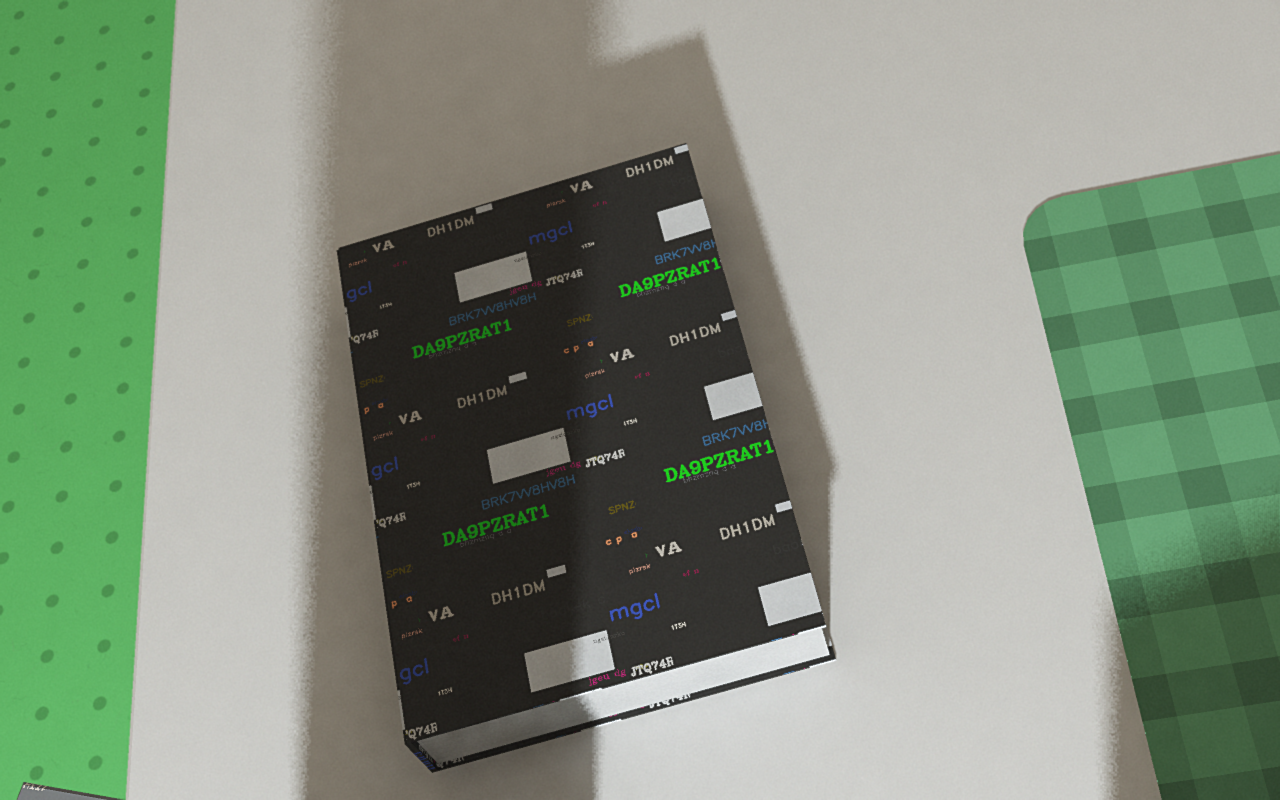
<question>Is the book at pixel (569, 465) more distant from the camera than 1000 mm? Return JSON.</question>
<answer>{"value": false}</answer>
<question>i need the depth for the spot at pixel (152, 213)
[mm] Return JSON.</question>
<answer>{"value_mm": 1696}</answer>
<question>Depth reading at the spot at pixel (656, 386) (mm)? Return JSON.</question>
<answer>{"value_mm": 550}</answer>
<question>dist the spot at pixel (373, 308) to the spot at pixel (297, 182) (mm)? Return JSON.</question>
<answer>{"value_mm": 98}</answer>
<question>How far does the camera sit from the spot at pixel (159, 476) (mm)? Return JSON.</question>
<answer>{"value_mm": 607}</answer>
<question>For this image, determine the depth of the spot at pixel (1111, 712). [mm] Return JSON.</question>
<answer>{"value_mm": 496}</answer>
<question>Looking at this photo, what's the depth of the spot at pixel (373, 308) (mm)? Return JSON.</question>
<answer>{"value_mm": 589}</answer>
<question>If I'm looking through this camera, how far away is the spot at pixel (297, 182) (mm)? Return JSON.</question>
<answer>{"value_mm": 662}</answer>
